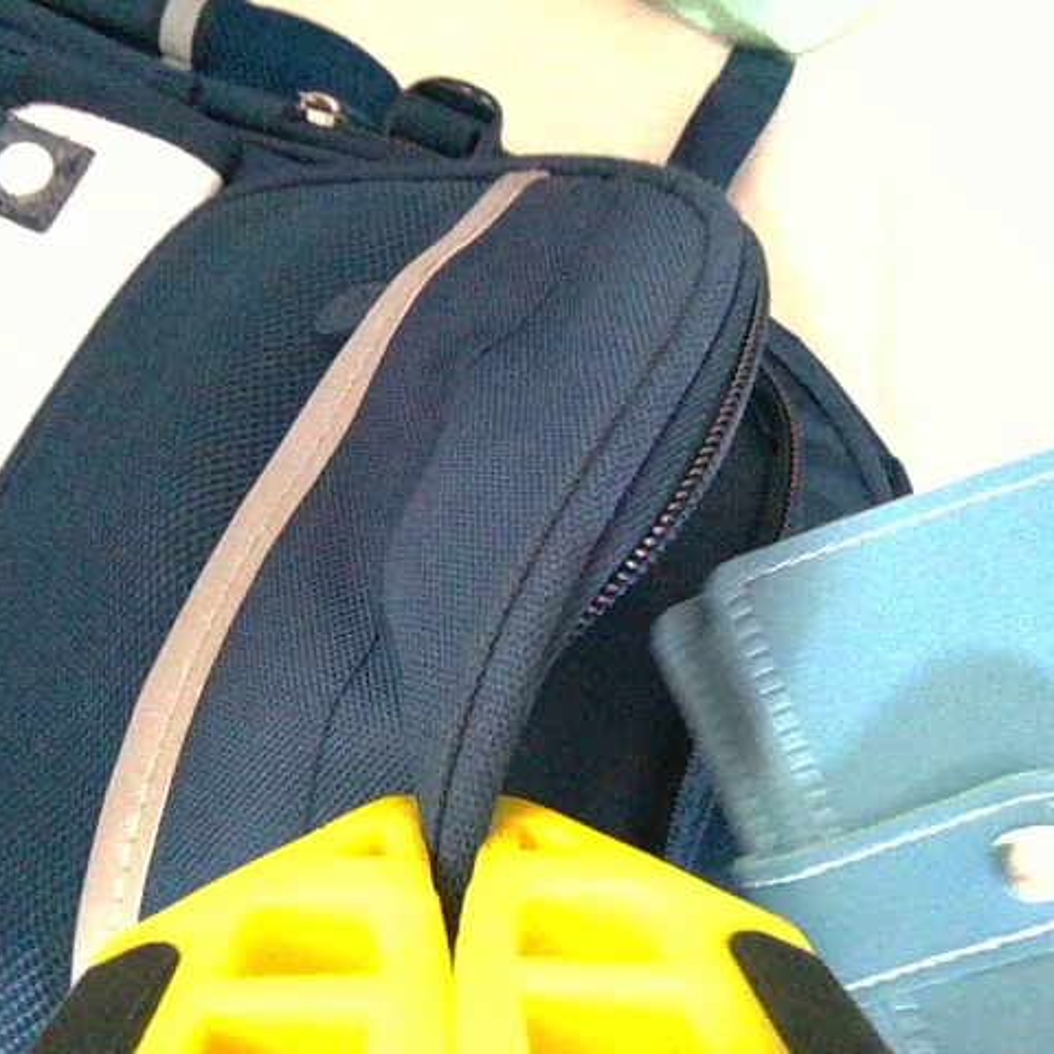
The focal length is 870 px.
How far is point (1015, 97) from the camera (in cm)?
31.7
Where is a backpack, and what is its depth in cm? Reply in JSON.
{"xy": [442, 582], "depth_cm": 9.4}
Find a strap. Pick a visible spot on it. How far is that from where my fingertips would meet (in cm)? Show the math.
Where the fingertips would meet: at (456, 842), depth ~ 9.3 cm
Strap: at (734, 110), depth ~ 31.7 cm
Ahead = object depth - fingertip depth = 31.7 - 9.3 = 22.4 cm
Right of the fingertips ~ 10.7 cm
Down from the fingertips ~ -18.7 cm
Straight-line distance = sqrt(ahead**2 + right**2 + down**2) = sqrt(22.4**2 + 10.7**2 + (-18.7)**2) = 31.1 cm
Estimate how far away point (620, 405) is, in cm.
9.2
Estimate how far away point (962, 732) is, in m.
0.119
